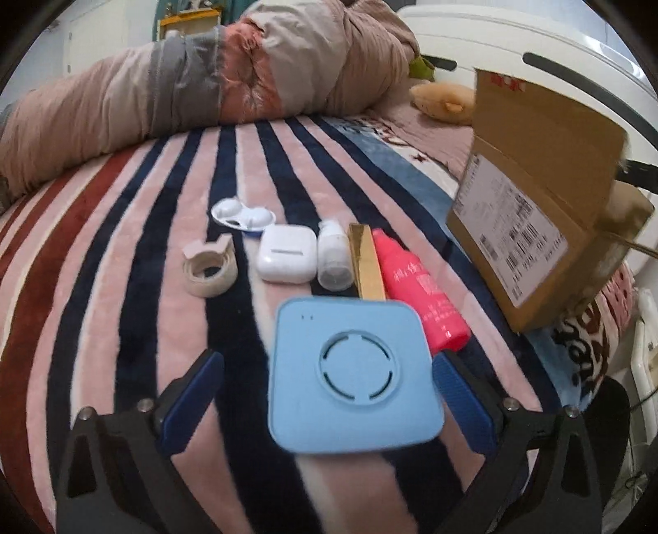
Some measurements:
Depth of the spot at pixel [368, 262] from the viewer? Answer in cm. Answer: The camera is 17.5 centimeters from the spot at pixel [368, 262].
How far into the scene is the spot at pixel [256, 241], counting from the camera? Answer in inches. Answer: About 7.7 inches.
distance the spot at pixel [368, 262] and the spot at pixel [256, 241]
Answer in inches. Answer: Around 3.6 inches.
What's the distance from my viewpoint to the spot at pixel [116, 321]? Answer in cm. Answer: 12.5 centimeters or so.
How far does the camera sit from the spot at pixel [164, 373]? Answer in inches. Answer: Somewhere near 4.5 inches.
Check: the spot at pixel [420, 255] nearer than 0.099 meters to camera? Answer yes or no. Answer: no
